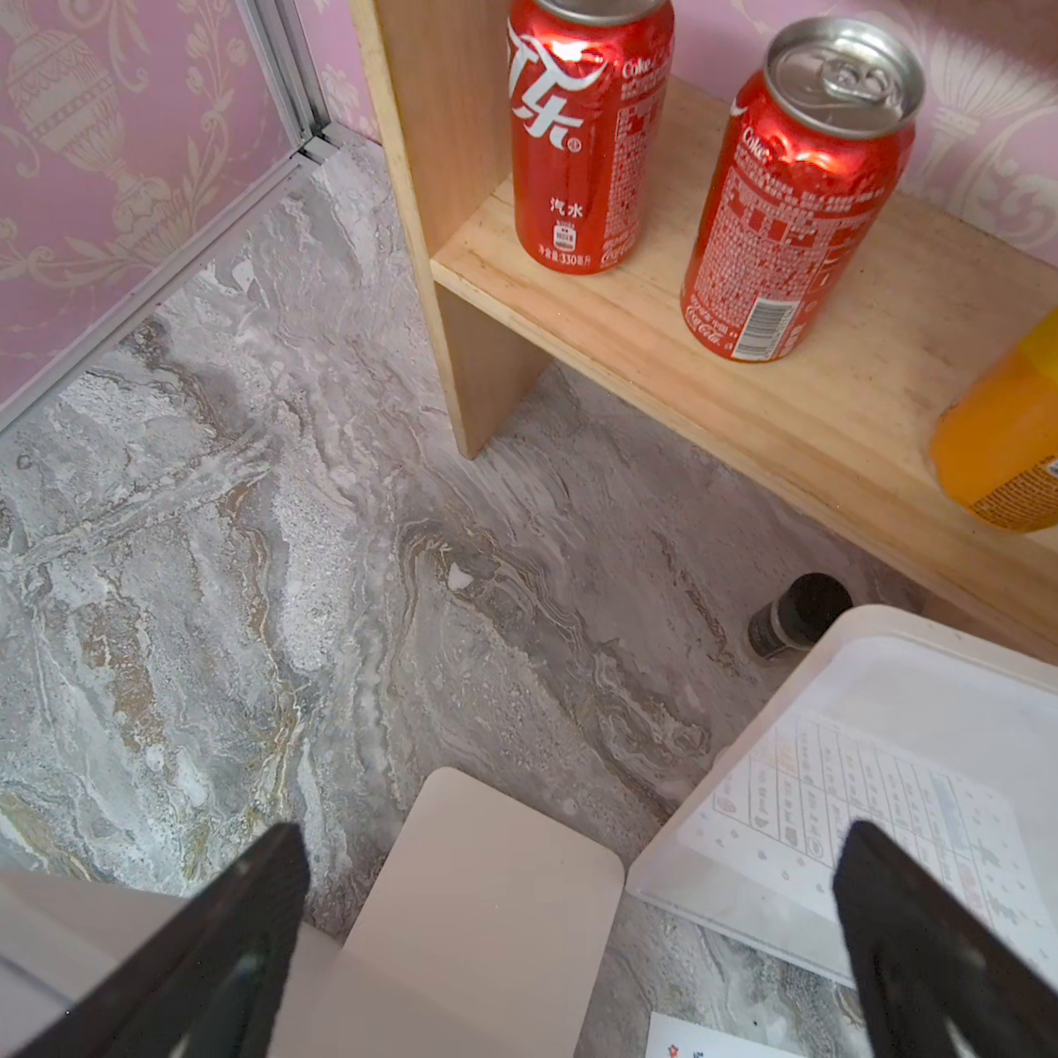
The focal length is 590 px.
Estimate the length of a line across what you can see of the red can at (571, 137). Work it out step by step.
True span ≈ 5.8 cm
Opposite edges: (513, 137), (654, 137)
Span in pixels = 654 - 513 = 141 px
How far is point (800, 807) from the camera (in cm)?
24.9
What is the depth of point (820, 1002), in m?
0.38
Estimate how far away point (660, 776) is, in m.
0.43
